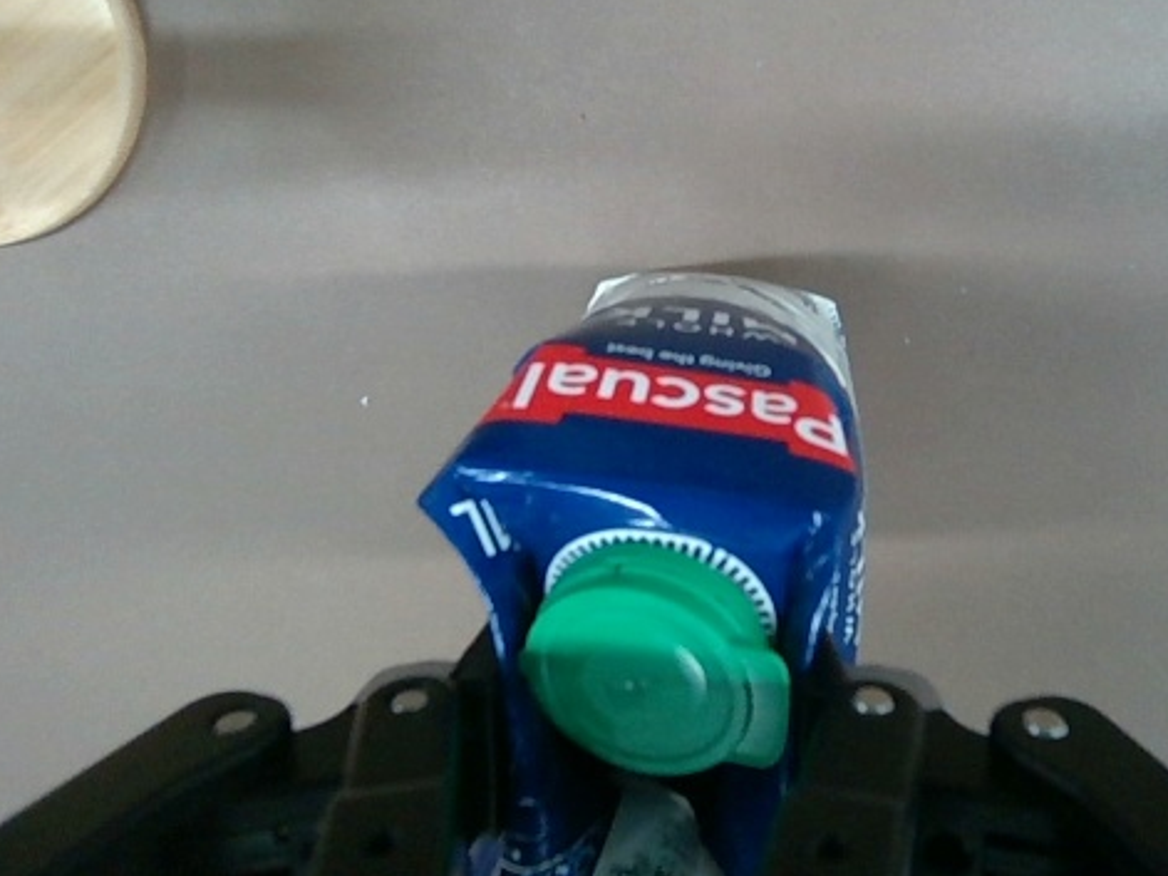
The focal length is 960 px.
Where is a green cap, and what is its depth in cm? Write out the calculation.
Pixel: (655, 666)
Endpoints: (527, 638), (790, 673)
Span in pixels = sqrt((790 - 527)^2 + (673 - 638)^2) = 265 px
Physical span: about 3.3 cm
Depth = focal length * physical span / span in pixels = 960 * 3.3 / 265 = 12.0 cm
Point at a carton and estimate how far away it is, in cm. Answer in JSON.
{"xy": [665, 487], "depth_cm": 12.2}
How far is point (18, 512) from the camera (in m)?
0.342
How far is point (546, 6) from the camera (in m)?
0.312
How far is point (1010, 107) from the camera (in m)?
0.319
